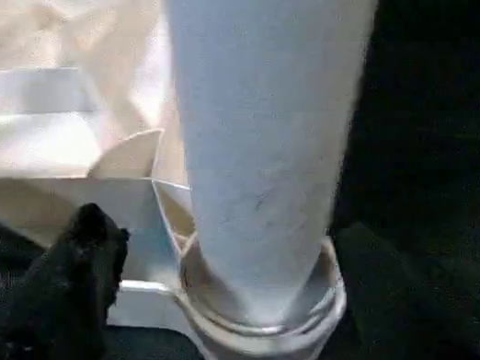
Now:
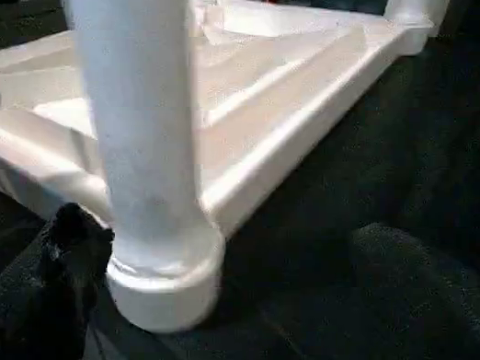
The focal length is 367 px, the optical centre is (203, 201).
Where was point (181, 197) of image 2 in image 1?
moved
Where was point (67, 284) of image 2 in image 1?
on the gripper
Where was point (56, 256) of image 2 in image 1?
on the gripper
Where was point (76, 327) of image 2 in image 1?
on the gripper
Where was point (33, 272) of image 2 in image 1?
on the gripper
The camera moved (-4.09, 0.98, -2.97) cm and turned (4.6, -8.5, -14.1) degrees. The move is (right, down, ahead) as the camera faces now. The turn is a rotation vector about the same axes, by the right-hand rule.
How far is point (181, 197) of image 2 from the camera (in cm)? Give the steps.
Same point in image 1: it moved, so can't triangulate
Depth ≈ 14.9 cm
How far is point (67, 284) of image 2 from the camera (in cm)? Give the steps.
Same point in image 1: it moves with the camera, so can't triangulate
Depth ≈ 7.3 cm
